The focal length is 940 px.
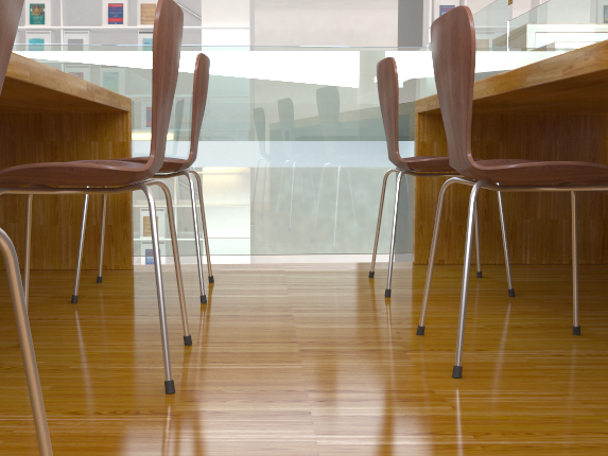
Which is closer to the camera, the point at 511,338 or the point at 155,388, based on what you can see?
the point at 155,388

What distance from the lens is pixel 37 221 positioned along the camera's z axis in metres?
3.28

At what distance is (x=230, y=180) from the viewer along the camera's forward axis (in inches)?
136

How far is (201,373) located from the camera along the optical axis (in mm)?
1783

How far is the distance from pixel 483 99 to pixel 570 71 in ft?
2.44

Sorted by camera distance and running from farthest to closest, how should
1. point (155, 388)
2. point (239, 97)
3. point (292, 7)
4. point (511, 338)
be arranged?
point (292, 7) → point (239, 97) → point (511, 338) → point (155, 388)

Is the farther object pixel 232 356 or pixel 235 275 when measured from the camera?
pixel 235 275

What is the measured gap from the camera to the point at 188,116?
342cm

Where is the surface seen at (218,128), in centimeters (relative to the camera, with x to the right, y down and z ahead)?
(-32, -36, 344)

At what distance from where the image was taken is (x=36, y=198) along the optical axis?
3.28 m

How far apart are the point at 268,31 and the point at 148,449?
12.3 meters

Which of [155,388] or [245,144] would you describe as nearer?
[155,388]

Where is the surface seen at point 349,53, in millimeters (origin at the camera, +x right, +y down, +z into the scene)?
(166, -640, 3479)

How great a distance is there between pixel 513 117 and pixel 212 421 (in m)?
2.32

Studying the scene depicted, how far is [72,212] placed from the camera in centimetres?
329

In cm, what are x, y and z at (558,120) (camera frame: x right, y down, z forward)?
(93, -39, 350)

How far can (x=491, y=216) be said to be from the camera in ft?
11.5

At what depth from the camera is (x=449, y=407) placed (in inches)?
61.6

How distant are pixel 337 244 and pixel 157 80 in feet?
6.41

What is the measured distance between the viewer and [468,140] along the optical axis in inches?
72.8

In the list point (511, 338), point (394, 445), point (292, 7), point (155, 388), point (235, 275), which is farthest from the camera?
point (292, 7)

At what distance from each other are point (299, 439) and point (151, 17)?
8.20 meters

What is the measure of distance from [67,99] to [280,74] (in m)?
1.17
